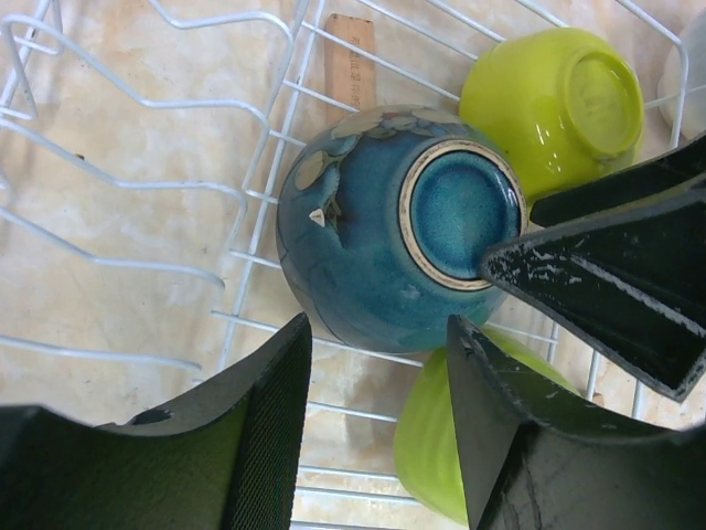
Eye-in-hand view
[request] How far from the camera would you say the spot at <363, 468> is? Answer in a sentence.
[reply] Looking through the camera, the spot at <363, 468> is about 10.5 inches away.
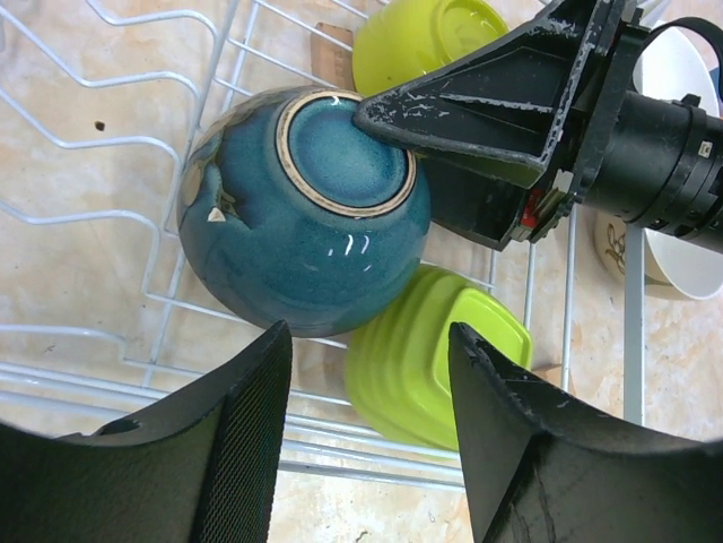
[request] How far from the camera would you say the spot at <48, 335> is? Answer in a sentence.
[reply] Looking through the camera, the spot at <48, 335> is about 9.0 inches away.
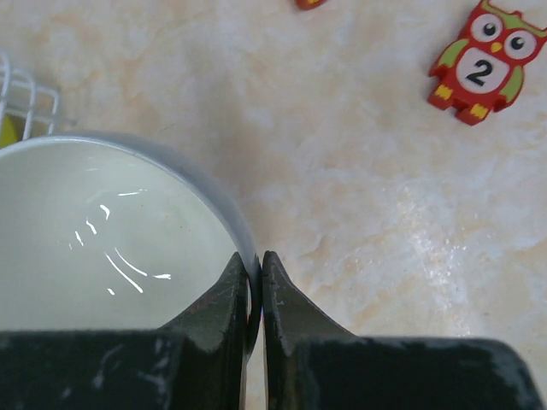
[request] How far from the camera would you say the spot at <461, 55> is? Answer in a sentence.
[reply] Looking through the camera, the spot at <461, 55> is about 9.4 inches away.
